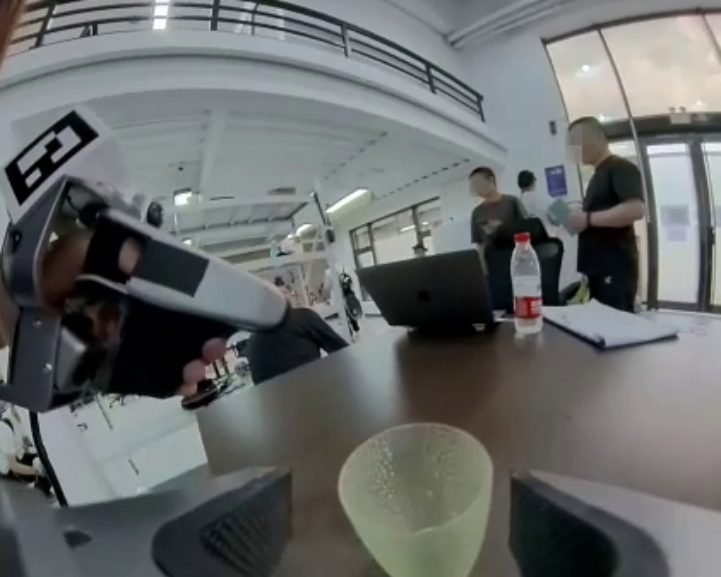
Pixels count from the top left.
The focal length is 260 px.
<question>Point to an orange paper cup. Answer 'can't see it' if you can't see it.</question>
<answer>can't see it</answer>
